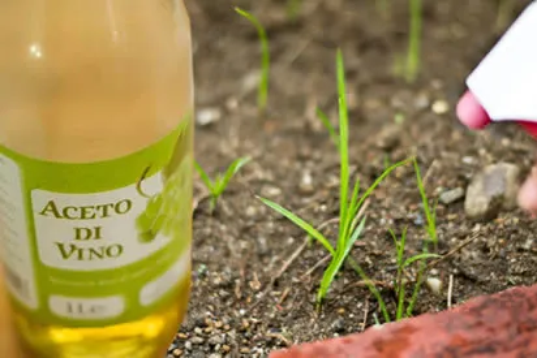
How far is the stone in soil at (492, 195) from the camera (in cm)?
102.2
